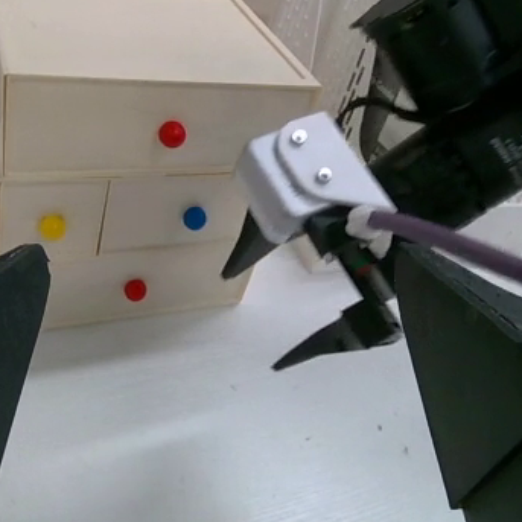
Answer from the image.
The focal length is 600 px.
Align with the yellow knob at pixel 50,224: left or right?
left

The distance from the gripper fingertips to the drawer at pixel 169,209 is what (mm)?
approximately 322mm

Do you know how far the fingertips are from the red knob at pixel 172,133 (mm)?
approximately 271mm

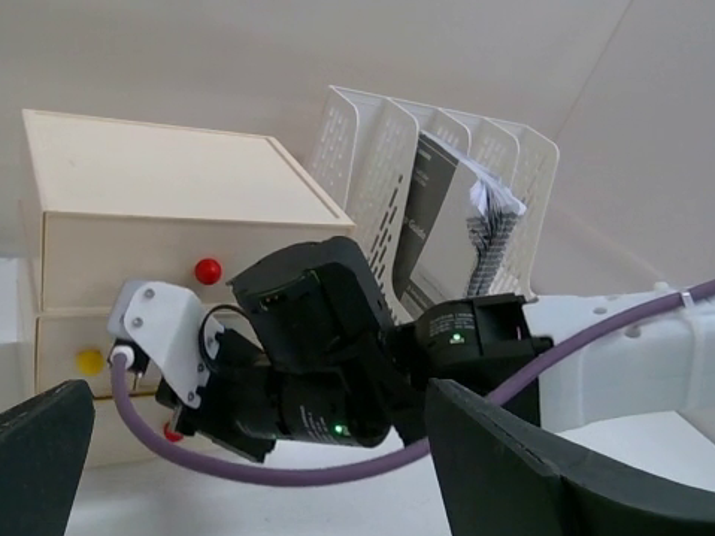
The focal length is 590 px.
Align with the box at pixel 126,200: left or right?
left

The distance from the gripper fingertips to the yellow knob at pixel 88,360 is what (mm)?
approximately 306mm

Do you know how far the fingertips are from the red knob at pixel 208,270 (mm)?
approximately 272mm

